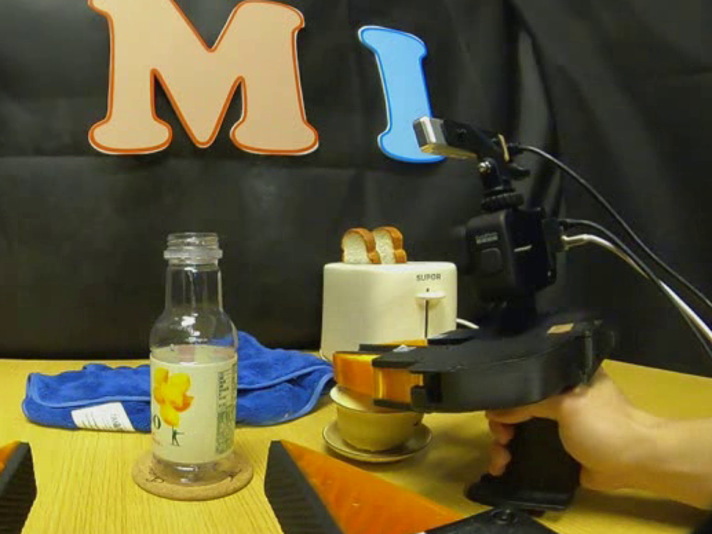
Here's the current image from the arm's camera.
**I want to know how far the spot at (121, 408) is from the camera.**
348 millimetres

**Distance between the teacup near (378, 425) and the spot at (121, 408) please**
235 millimetres

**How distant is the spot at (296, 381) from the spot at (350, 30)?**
629 millimetres

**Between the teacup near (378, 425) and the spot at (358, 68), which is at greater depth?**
The spot at (358, 68)

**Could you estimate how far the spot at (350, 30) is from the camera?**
669 millimetres

